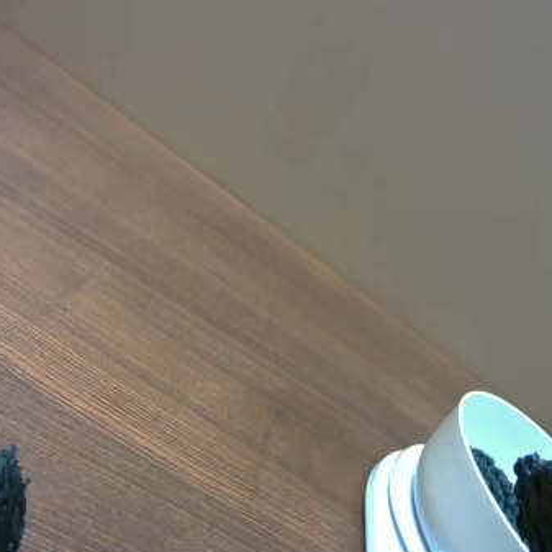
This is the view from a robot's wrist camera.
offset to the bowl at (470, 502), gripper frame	Right 10.3 cm, down 15.7 cm, forward 14.0 cm
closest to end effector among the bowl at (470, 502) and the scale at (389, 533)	The bowl
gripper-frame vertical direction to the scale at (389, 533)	Down
